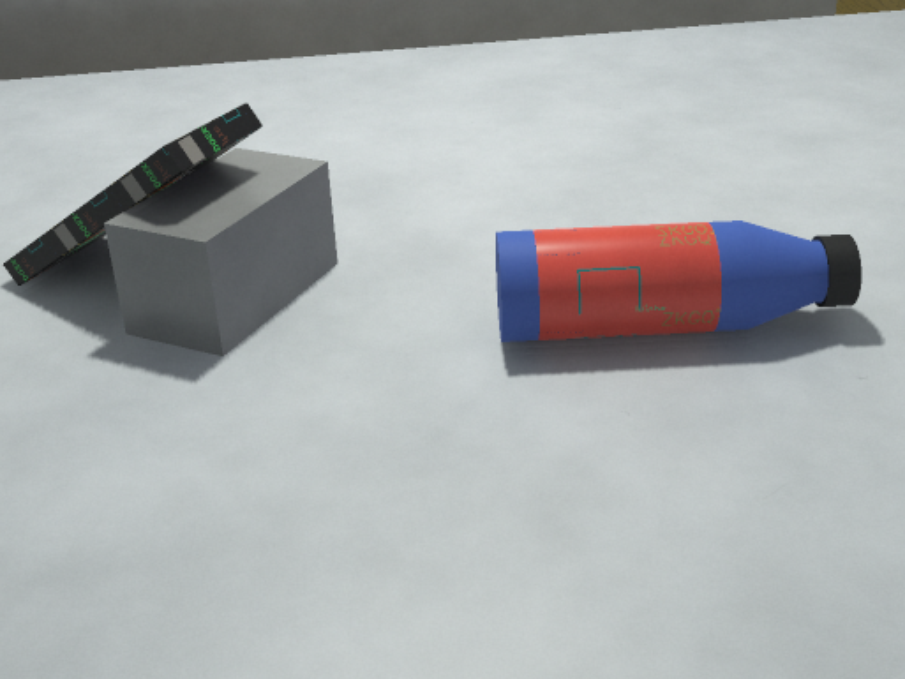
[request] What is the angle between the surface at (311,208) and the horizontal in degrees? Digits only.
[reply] 90
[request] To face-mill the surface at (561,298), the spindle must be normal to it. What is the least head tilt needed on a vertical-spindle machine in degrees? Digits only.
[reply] 77
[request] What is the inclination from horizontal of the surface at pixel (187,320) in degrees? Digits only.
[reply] 90
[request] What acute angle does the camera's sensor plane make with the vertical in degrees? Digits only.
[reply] 30
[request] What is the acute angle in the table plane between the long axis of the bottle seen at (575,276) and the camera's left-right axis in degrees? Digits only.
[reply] 1
